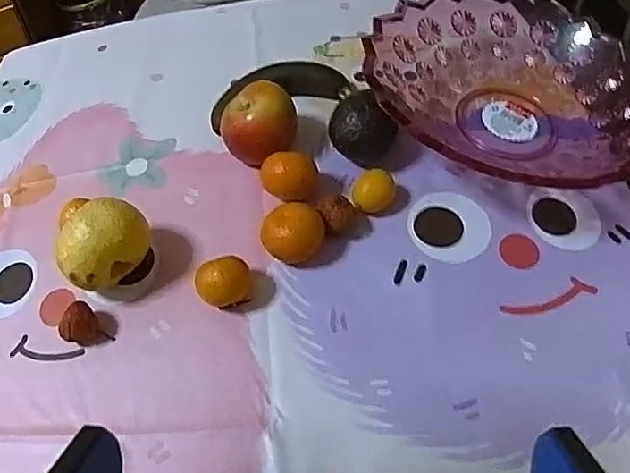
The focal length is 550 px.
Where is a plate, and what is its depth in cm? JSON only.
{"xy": [510, 84], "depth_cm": 50.0}
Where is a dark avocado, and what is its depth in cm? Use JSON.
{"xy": [361, 129], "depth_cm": 41.7}
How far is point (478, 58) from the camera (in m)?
0.50
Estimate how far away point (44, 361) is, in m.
0.37
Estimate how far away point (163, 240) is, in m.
0.42
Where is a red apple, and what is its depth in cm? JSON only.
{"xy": [257, 121], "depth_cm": 42.0}
